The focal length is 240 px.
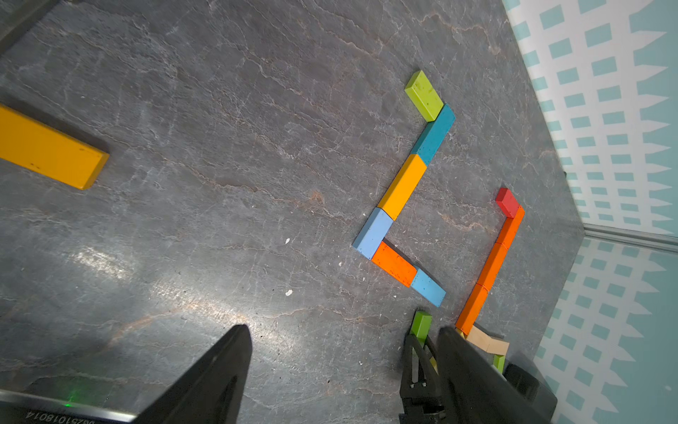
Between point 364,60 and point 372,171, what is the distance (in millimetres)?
128

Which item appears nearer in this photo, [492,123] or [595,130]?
[492,123]

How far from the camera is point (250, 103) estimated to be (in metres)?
0.236

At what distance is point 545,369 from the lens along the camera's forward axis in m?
0.668

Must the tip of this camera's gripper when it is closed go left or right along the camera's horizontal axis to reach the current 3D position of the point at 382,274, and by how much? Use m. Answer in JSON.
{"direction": "right", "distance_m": 0.061}

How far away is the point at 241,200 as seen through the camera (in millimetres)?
243

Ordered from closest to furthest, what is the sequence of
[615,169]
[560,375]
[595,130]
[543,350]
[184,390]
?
[184,390]
[595,130]
[615,169]
[560,375]
[543,350]

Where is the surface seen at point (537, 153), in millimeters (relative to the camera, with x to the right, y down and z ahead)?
(434, -107, 524)

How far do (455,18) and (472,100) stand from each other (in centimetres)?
11.7

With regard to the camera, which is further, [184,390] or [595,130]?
[595,130]

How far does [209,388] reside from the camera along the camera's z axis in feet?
0.233

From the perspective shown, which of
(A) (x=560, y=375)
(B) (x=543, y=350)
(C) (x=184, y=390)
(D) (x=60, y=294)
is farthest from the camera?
(B) (x=543, y=350)

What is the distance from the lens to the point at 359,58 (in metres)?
0.287

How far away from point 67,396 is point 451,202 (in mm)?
489

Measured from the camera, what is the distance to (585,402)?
0.589 meters

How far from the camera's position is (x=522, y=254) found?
551 mm

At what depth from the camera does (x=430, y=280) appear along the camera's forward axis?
1.255 feet

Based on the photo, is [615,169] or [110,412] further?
[615,169]

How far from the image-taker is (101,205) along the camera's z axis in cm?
19.2

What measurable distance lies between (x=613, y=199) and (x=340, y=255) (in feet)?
2.653

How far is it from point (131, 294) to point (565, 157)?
2.930 ft

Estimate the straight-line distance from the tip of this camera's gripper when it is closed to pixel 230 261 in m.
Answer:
0.189

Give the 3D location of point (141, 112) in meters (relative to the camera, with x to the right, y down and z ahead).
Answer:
(-0.168, -0.073, 0.198)

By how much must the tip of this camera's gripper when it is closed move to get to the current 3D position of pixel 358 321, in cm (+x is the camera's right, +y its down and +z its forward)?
(2.4, 10.4, 24.3)

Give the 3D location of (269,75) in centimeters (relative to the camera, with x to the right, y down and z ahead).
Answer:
(-7.4, -12.4, 24.1)

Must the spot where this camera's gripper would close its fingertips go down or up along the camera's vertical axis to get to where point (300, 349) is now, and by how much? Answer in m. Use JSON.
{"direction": "down", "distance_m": 0.120}

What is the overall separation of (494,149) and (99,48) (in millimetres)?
541
